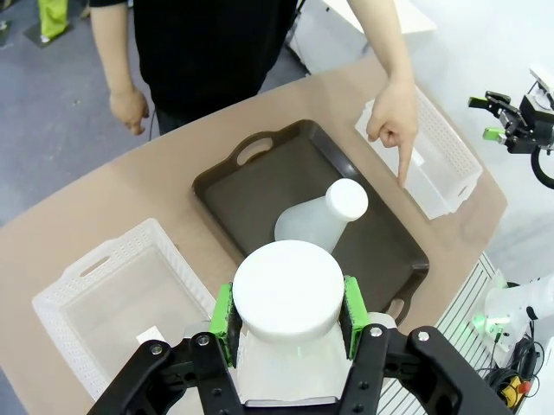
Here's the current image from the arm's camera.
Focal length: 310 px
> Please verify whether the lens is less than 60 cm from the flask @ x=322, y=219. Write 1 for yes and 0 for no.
1
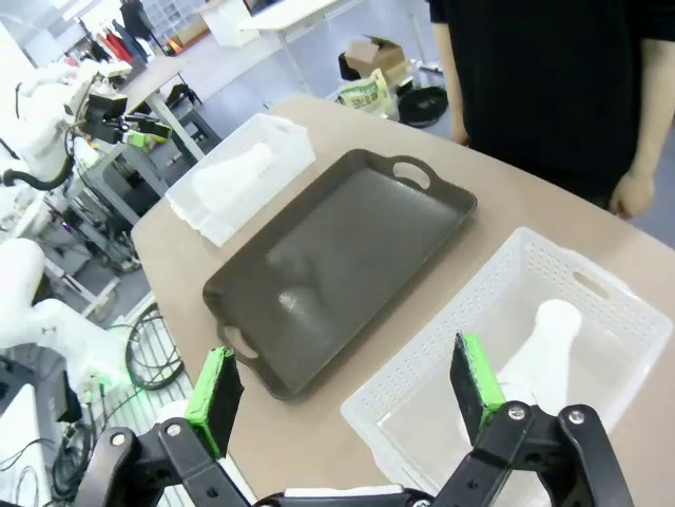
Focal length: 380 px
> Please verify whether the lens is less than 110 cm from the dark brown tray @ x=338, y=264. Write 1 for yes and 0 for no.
1
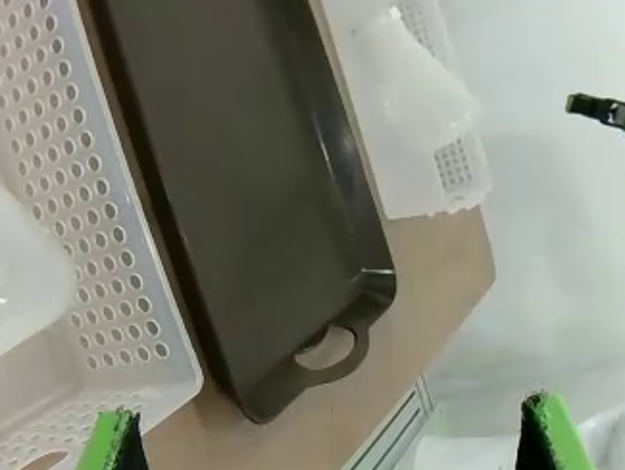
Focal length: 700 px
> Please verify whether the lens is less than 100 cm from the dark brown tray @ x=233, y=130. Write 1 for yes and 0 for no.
1
